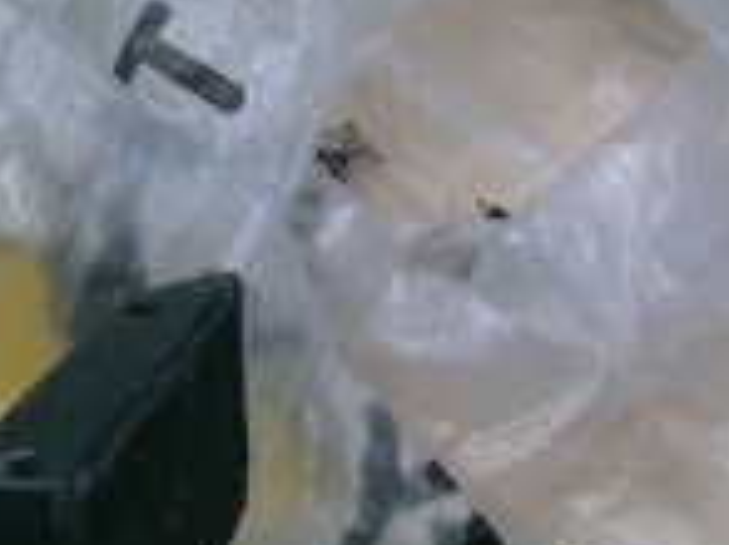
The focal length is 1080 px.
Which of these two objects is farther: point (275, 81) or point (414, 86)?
point (414, 86)

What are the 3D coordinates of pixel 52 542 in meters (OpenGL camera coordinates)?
(-0.018, -0.016, -0.067)

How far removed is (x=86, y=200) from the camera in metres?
0.199

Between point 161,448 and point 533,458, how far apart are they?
0.384ft

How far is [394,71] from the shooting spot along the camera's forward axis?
28.5 centimetres

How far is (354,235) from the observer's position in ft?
0.674

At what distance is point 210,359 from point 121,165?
0.115 metres

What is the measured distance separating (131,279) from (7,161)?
3.2 centimetres

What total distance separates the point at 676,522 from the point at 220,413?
4.68 inches

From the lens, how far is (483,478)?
0.610ft

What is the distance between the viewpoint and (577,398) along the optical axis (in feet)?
0.617

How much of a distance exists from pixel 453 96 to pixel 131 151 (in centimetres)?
10.3

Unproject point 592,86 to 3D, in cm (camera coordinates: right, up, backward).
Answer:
(6.0, 4.8, -27.6)

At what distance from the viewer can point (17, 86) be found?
206mm

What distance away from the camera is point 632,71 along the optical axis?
278mm

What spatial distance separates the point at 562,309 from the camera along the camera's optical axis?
0.192 meters

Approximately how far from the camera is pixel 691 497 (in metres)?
0.189

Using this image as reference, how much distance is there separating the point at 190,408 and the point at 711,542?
12.8cm

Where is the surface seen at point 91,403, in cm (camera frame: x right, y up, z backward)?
(-1.9, -0.9, -7.7)
